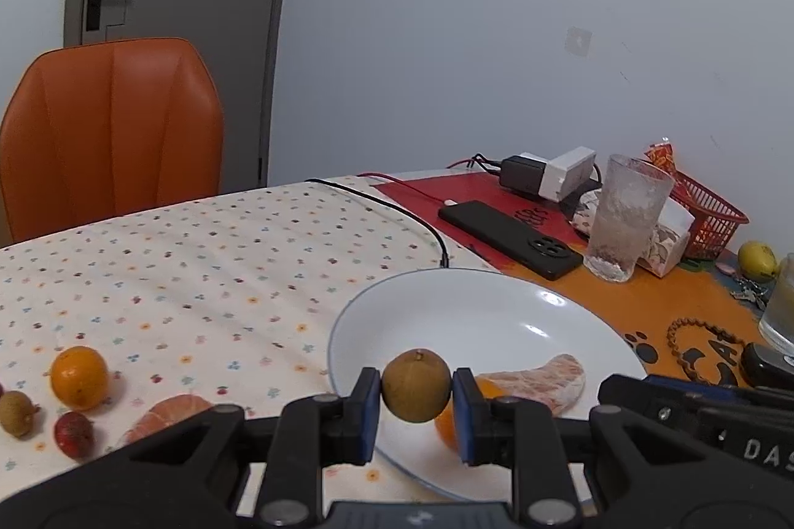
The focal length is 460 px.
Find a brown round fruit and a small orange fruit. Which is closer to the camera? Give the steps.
Brown round fruit: at (416, 388), depth ≈ 14.0 cm
Small orange fruit: at (78, 374), depth ≈ 20.4 cm
Compare the depths: 14.0 < 20.4
Answer: brown round fruit
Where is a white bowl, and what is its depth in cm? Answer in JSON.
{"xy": [487, 321], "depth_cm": 34.3}
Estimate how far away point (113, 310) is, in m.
0.30
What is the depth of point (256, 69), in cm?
171.5
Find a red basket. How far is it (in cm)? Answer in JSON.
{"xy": [716, 219], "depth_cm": 54.0}
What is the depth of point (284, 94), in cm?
172.6
